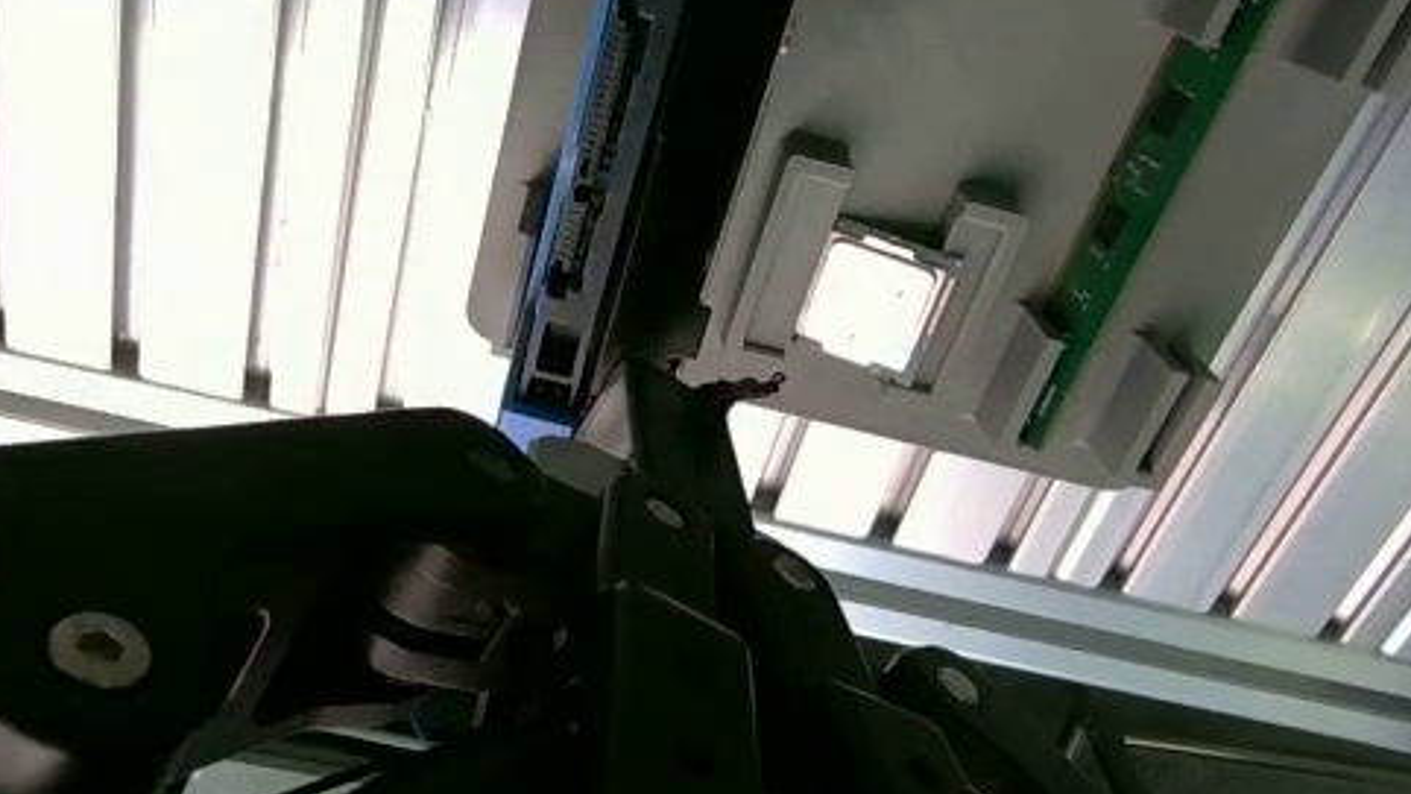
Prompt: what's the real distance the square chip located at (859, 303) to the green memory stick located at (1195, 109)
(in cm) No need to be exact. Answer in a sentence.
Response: They're about 9 centimetres apart.

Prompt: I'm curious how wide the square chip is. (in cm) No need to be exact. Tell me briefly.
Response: Somewhere near 3 centimetres.

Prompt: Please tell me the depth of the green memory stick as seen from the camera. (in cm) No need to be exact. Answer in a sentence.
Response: The green memory stick sits about 27 centimetres away.

